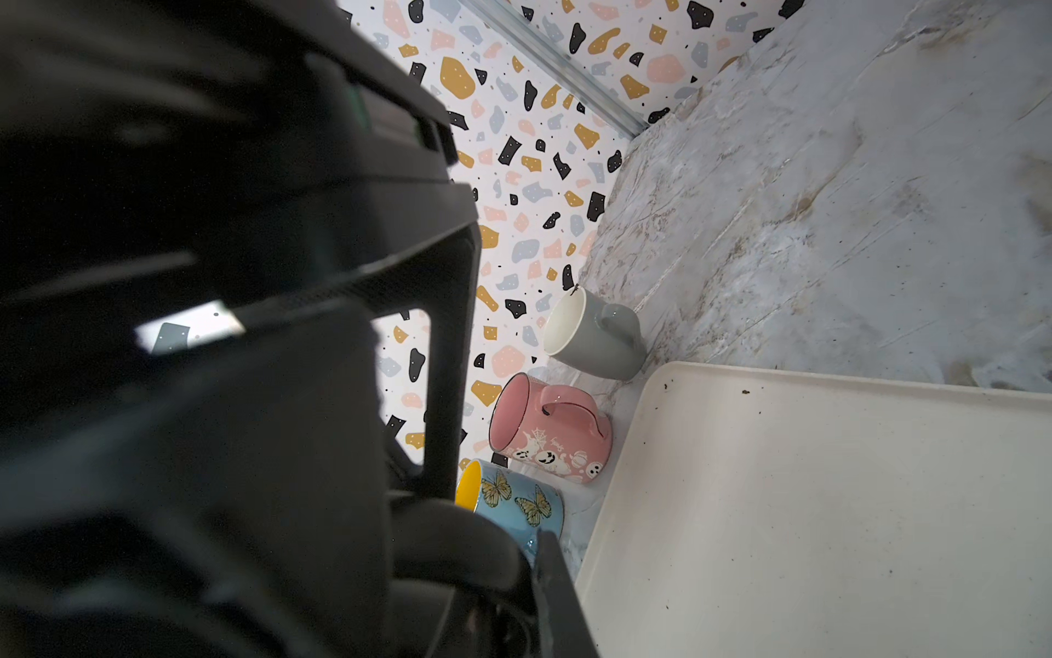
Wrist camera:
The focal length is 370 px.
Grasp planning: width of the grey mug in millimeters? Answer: 81 millimetres.
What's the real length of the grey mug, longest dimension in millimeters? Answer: 117 millimetres.
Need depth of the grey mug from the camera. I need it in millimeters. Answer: 383 millimetres.
